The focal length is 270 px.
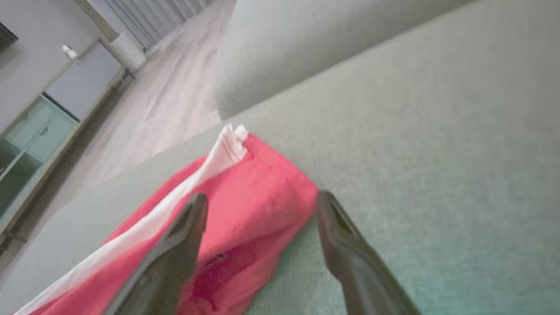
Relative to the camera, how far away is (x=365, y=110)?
20.7cm

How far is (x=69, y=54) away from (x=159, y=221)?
10.631ft

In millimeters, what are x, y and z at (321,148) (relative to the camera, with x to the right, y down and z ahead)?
(31, -7, 200)

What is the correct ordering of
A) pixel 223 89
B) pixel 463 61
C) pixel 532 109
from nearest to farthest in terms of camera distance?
pixel 532 109 < pixel 463 61 < pixel 223 89

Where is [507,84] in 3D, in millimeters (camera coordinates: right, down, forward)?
(131, -42, 163)

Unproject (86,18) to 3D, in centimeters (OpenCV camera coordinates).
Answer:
(-214.8, -155.2, 286.9)

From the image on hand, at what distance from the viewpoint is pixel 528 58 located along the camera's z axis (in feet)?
0.559

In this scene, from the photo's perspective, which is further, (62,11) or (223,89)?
(62,11)

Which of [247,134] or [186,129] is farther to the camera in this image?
[186,129]

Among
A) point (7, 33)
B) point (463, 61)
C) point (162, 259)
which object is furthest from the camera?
point (7, 33)

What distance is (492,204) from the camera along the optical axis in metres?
0.123

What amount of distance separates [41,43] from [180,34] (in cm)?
135.2

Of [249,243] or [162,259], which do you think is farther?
[249,243]

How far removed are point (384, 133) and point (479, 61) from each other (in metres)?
0.081

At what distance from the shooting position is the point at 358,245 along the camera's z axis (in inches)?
3.04

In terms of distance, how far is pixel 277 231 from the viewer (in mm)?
142

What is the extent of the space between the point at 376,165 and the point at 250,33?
1.553 feet

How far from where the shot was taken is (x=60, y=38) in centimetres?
250.5

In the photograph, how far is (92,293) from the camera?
0.560 ft

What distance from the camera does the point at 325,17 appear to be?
0.452 m

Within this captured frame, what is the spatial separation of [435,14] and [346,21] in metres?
0.123

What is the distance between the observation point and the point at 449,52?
0.695 ft

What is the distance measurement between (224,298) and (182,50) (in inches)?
107.26
